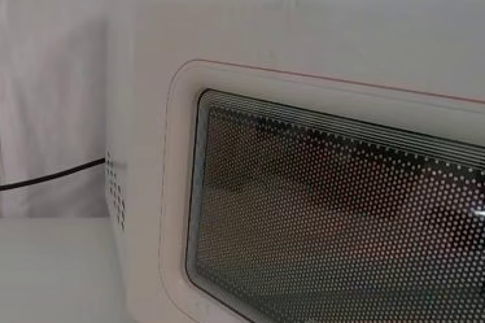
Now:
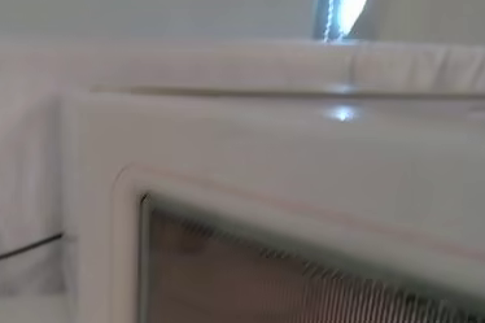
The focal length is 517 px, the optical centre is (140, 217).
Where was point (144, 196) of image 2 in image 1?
[203, 92]
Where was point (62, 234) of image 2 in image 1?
[105, 158]
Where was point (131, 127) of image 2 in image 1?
[193, 22]
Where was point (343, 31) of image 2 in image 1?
out of view
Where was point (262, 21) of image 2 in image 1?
out of view
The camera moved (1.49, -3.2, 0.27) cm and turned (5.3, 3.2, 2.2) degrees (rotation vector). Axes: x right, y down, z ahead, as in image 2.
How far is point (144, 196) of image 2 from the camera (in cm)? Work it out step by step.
Match in image 1: (203, 92)
Lens distortion: small
Corrected for the turn = (203, 92) rotated by (-5.3, -3.2, -2.2) degrees = (169, 140)
Disparity in y = 140 - 196 = -56 px
Pixels from centre = 140 - 217 = -77 px
Depth = (focal length * move down - pixels from centre * move ahead) / disparity = (517 * (-3.2) - (-77) * 0.27) / (-56) = (-1654.4 - (-20.79)) / (-56) = -1633.61 / (-56) = 29.2 cm
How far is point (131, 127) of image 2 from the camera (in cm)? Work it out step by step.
Match in image 1: (193, 22)
Lens distortion: small
Corrected for the turn = (193, 22) rotated by (-5.3, -3.2, -2.2) degrees = (156, 74)
Disparity in y = 74 - 127 = -53 px
Pixels from centre = 74 - 217 = -143 px
Depth = (focal length * move down - pixels from centre * move ahead) / disparity = (517 * (-3.2) - (-143) * 0.27) / (-53) = (-1654.4 - (-38.61)) / (-53) = -1615.79 / (-53) = 30.5 cm
